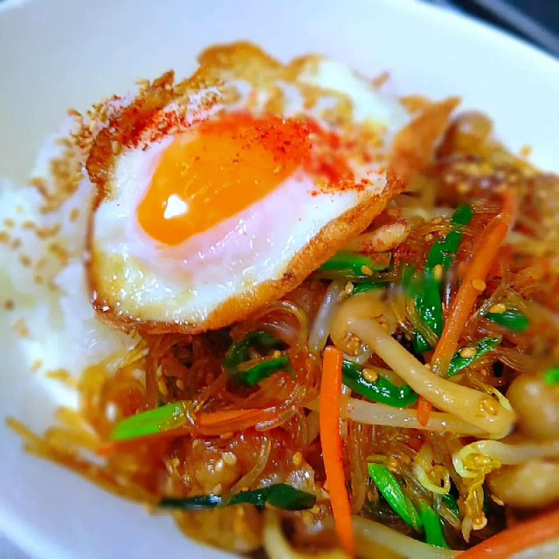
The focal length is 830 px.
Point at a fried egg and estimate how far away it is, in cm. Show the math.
Location: (238, 186)
Opposite edges: (89, 270), (453, 104)
Span in pixels = √((453 − 89)² + (270 − 104)²) = 400 px
Physical span ≈ 9.8 cm
Depth = focal length × physical span / span in pixels = 830 × 9.8 / 400 = 20.3 cm
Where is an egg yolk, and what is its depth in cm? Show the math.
Location: (220, 172)
Opposite edges: (138, 221), (304, 123)
Span in pixels = √((304 − 138)² + (221 − 123)²) = 193 px
Physical span ≈ 4.6 cm
Depth = focal length × physical span / span in pixels = 830 × 4.6 / 193 = 19.8 cm
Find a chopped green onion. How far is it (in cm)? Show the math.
Location: (250, 497)
Opposite edges: (158, 504), (315, 496)
Span in pixels = √((315 − 158)² + (504 − 496)²) = 157 px
Physical span ≈ 3.9 cm
Depth = focal length × physical span / span in pixels = 830 × 3.9 / 157 = 20.6 cm
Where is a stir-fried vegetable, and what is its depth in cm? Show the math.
Location: (468, 294)
Opposite edges: (417, 418), (512, 193)
Span in pixels = √((512 − 417)² + (418 − 193)²) = 244 px
Physical span ≈ 5.9 cm
Depth = focal length × physical span / span in pixels = 830 × 5.9 / 244 = 20.1 cm
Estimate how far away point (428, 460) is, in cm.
20.3
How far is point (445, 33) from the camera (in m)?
0.27
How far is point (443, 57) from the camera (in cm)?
27.0
